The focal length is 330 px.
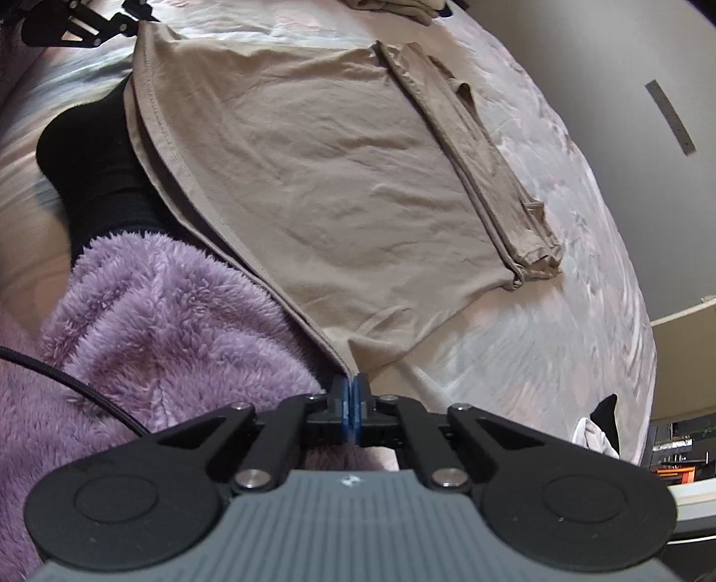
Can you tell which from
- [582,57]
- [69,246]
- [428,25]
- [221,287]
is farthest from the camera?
[582,57]

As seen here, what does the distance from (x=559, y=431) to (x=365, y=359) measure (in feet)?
1.08

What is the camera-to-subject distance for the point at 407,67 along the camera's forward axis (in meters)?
0.42

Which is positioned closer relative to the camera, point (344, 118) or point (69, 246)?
point (69, 246)

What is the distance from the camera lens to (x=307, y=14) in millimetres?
368

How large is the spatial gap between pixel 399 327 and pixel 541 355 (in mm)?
240

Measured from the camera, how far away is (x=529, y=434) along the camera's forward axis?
6.9cm

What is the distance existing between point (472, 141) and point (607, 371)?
0.49 m

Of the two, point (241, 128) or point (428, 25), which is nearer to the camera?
point (241, 128)

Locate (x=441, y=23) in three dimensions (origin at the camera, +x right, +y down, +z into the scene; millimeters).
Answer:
(243, -751, 648)

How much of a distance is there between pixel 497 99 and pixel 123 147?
2.415ft

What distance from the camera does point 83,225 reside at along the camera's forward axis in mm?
149

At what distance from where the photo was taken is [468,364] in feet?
1.01

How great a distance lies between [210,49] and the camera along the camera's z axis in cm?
22.5

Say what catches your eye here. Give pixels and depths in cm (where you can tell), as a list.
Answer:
- purple fleece (148, 313): 10.6 cm
- folded sleeve band (483, 170)
- shirt (322, 178): 28.2 cm

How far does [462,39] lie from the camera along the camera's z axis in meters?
0.67

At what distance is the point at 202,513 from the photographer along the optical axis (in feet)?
0.14

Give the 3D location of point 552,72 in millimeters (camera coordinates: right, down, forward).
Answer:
(1163, -1323, 1338)
